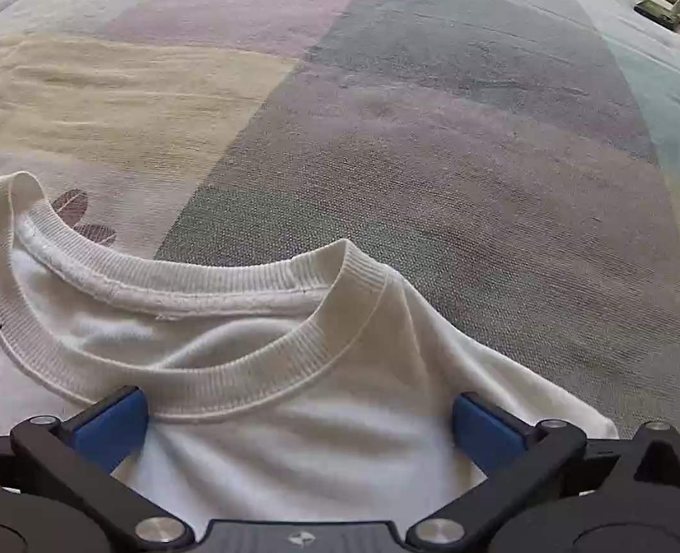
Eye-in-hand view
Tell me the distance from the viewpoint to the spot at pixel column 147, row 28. 0.29 m
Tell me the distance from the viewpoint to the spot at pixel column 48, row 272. 0.16 m
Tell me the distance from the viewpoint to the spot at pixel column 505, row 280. 0.18 m
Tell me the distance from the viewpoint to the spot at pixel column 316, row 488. 0.13 m
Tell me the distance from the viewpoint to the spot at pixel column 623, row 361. 0.17 m
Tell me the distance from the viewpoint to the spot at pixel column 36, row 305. 0.15 m
